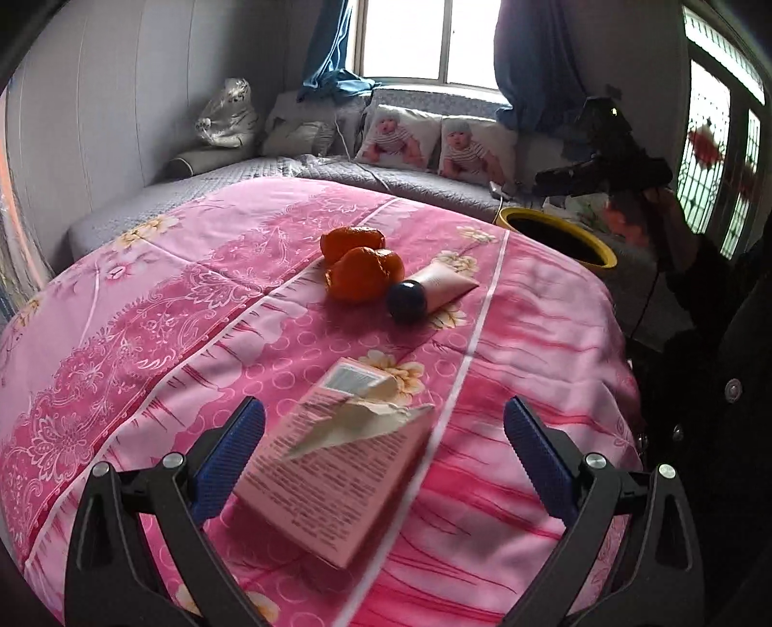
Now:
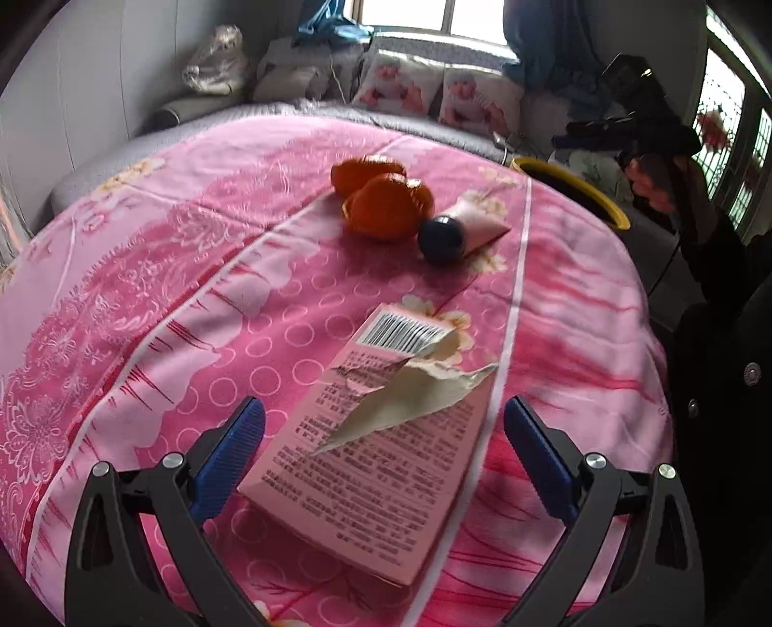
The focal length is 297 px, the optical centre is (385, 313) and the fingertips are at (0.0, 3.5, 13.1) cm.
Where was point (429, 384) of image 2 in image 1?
[368, 417]
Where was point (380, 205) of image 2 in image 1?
[354, 274]
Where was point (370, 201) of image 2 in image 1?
[346, 271]
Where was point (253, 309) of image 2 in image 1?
[250, 359]
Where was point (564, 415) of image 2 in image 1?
[505, 448]
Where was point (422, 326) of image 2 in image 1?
[365, 374]
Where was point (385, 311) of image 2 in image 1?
[342, 363]
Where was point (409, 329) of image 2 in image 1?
[355, 376]
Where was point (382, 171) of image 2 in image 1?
[358, 243]
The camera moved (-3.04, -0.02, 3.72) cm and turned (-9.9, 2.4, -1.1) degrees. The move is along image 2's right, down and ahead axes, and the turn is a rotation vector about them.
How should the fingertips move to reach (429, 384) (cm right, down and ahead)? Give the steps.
In image 1: (368, 417)
Lens distortion: small
Corrected for the turn = (368, 417) rotated by (9.9, -2.4, 1.1) degrees = (355, 362)
Parallax in x = 355 - 429 = -74 px
Pixels from centre = 355 - 385 = -30 px
Depth = (focal length · move right - pixels from centre · move ahead) / parallax = (297 · (-3.04) - (-30) · 3.72) / (-74) = (-902.88 - (-111.6)) / (-74) = -791.28 / (-74) = 10.7 cm
Right of the camera = (x - centre x) · depth / focal length = (429 - 385) · 10.7 / 297 = 1.6 cm
Down from the camera = (y - centre y) · depth / focal length = (384 - 313) · 10.7 / 297 = 2.6 cm
Offset = (right, down, depth) - fingertips = (1.6, 2.6, 10.7) - (0.0, 3.5, 13.1) = (1.6, -0.9, -2.4) cm
Would closing now pinch that exact spot? maybe
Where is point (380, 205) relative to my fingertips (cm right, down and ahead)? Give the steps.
In image 1: (354, 274)
Lens distortion: small
Corrected for the turn = (354, 274) rotated by (9.9, -2.4, 1.1) degrees = (341, 219)
Parallax in x = 341 - 380 = -39 px
Pixels from centre = 341 - 385 = -44 px
Depth = (focal length · move right - pixels from centre · move ahead) / parallax = (297 · (-3.04) - (-44) · 3.72) / (-39) = (-902.88 - (-163.68)) / (-39) = -739.2 / (-39) = 19.0 cm
Right of the camera ≈ -0.4 cm
Down from the camera ≈ -7.2 cm
Offset = (right, down, depth) - fingertips = (-0.4, -7.2, 19.0) - (0.0, 3.5, 13.1) = (-0.4, -10.7, 5.9) cm
Would closing now pinch that exact spot? no
